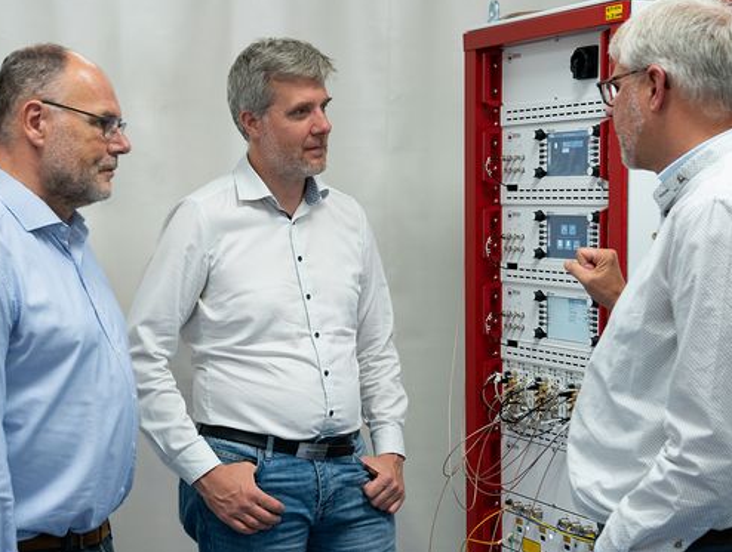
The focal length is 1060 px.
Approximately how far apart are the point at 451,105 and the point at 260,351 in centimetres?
155

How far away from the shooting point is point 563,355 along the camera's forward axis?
299 cm

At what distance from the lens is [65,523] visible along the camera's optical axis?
1.84 meters

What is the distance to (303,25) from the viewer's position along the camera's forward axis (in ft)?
11.4

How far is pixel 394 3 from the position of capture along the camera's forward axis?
3.60 metres

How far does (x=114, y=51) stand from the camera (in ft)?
10.6

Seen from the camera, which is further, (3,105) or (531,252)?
(531,252)

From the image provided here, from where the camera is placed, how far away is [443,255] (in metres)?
3.73

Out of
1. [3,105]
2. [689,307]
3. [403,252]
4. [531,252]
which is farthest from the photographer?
[403,252]

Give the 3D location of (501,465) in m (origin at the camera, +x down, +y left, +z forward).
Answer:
(0.58, -0.42, 3.26)

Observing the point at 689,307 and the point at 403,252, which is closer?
the point at 689,307

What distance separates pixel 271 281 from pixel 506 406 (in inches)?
39.5

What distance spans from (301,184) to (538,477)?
116 cm

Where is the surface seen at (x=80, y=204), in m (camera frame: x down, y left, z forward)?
(-0.14, 0.55, 2.03)

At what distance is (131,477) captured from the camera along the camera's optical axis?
6.70ft

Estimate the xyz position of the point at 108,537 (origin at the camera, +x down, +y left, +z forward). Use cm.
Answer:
(50, 49, 204)

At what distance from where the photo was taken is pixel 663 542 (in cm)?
171

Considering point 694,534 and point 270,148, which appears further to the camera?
point 270,148

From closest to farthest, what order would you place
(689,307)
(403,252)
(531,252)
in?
(689,307) < (531,252) < (403,252)

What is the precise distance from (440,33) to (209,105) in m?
0.87

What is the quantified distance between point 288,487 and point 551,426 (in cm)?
93

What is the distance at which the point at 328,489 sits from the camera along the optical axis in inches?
96.6

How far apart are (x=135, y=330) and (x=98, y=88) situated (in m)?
0.66
